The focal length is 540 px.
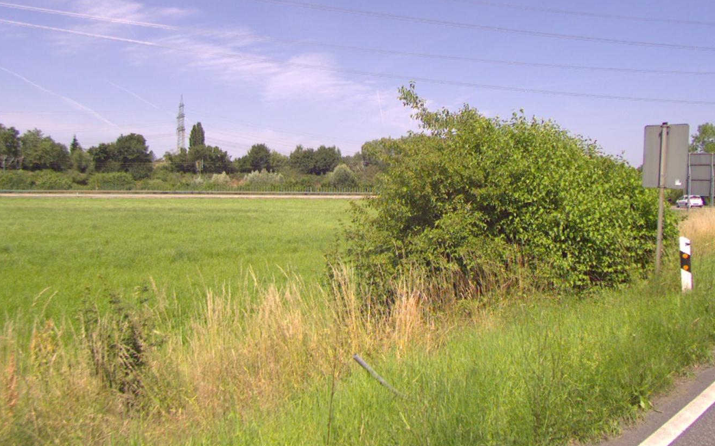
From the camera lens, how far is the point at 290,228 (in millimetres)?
36151

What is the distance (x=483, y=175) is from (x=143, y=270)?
41.9 ft

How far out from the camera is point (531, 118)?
10952mm

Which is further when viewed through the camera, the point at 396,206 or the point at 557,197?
the point at 557,197

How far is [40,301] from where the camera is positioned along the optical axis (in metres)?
12.3

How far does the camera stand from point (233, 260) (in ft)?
64.7

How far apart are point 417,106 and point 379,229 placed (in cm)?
262

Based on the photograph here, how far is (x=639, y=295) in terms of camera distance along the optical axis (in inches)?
311

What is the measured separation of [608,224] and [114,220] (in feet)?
112

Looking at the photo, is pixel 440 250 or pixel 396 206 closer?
pixel 440 250

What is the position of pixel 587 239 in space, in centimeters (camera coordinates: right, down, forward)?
(428, 29, 1039)

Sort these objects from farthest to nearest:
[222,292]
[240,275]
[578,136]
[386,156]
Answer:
[240,275], [222,292], [578,136], [386,156]

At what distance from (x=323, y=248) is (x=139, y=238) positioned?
21640 mm

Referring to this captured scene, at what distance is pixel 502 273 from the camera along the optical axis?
881 cm

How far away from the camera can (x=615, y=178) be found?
1188cm

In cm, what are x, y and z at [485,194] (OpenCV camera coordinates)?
(197, -42, 848)

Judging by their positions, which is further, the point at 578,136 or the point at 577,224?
the point at 578,136

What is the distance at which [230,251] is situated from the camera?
71.0 ft

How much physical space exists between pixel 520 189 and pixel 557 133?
7.83ft

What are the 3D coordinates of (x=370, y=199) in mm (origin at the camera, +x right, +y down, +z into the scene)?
(252, -465, 10718)

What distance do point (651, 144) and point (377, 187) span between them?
418 cm

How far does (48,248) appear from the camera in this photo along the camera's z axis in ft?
66.3

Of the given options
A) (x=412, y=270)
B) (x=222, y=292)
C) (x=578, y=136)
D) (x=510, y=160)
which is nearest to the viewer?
(x=412, y=270)
